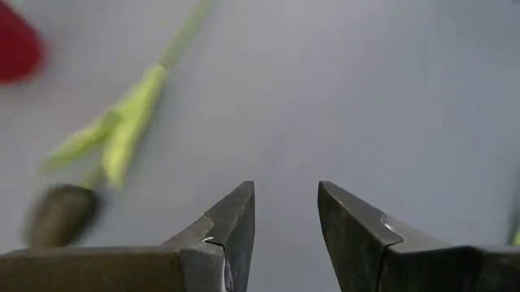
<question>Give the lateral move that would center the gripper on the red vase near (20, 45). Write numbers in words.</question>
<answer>seventeen centimetres left</answer>
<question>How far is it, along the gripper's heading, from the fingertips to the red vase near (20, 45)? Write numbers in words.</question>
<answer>nine centimetres</answer>
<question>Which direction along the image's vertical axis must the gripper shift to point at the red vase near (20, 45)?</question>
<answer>up</answer>
